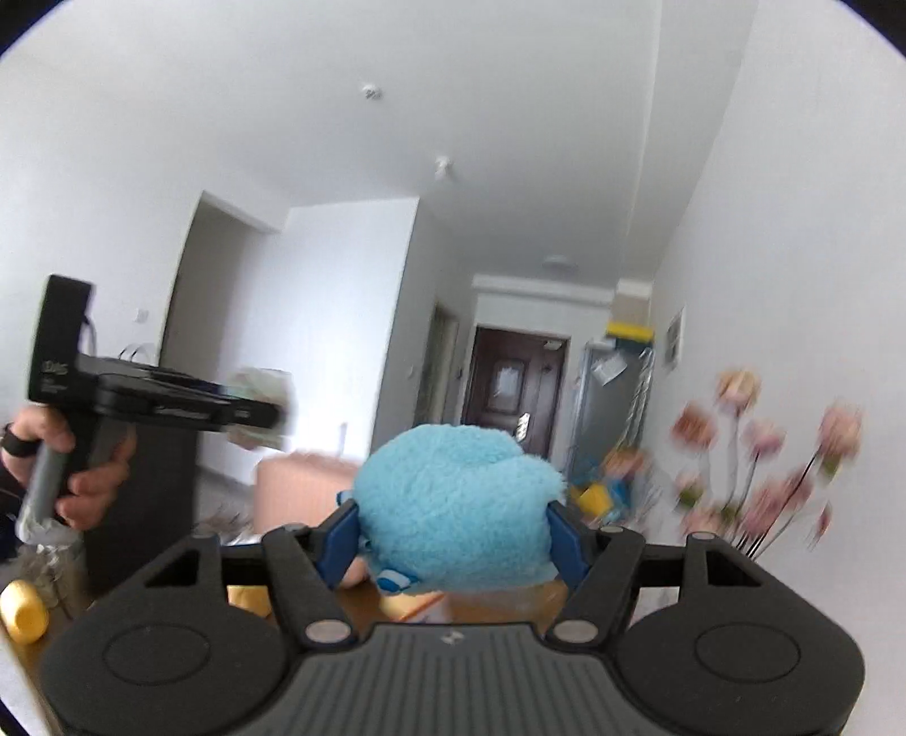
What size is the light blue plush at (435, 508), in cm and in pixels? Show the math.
Physical size ~ 6.1 cm
Opposite edges: (359, 511), (547, 504)
Size in pixels = sqrt((547 - 359)**2 + (511 - 504)**2) = 188 px
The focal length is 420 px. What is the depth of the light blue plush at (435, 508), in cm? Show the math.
Distance from the camera = focal length * physical size / size in pixels = 420 * 6.1 / 188 = 13.6 cm
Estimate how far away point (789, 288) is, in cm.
82.7
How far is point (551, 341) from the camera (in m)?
4.96
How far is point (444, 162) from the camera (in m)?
2.45
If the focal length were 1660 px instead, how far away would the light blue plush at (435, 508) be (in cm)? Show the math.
Distance from the camera = focal length * physical size / size in pixels = 1660 * 6.1 / 188 = 53.9 cm
